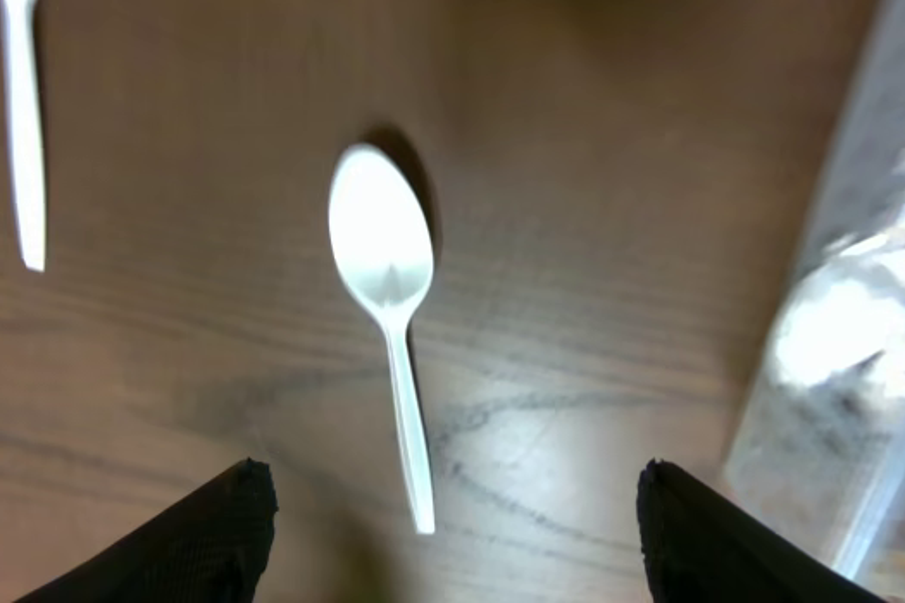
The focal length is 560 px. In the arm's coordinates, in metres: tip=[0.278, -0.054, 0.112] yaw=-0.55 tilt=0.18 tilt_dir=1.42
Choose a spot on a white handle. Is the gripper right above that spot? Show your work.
White handle: pixel (407, 414)
Going straight down, the gripper lands at: (469, 288)
Offset right in the picture ≈ -0.024 m
Offset up in the picture ≈ -0.056 m
Picture right, in the arm's axes = (cos(yaw), sin(yaw)) = (cos(-0.55), sin(-0.55)) = (0.853, -0.523)
Picture up, in the arm's axes = (-sin(yaw), cos(yaw)) = (0.523, 0.853)
Move = offset right × picture right + offset up × picture up = -0.024 × (0.853, -0.523) + (-0.056) × (0.523, 0.853) = (-0.050, -0.035) m
New position = tip + move = (0.278, -0.054) + (-0.050, -0.035) = (0.228, -0.089) m
Distance to move = √((-0.050)² + (-0.035)²) = 0.061 m
Lined up (within 0.02 m)? 0.061 ≥ 0.02, so no
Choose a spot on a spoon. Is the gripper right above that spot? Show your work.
Spoon: pixel (381, 243)
Going straight down, the gripper lands at: (469, 288)
Offset right in the picture ≈ -0.032 m
Offset up in the picture ≈ 0.016 m
Picture right, in the arm's axes = (cos(yaw), sin(yaw)) = (cos(-0.55), sin(-0.55)) = (0.853, -0.523)
Picture up, in the arm's axes = (-sin(yaw), cos(yaw)) = (0.523, 0.853)
Move = offset right × picture right + offset up × picture up = -0.032 × (0.853, -0.523) + 0.016 × (0.523, 0.853) = (-0.019, 0.030) m
New position = tip + move = (0.278, -0.054) + (-0.019, 0.030) = (0.259, -0.024) m
Distance to move = √((-0.019)² + 0.030²) = 0.036 m
Lined up (within 0.02 m)? 0.036 ≥ 0.02, so no
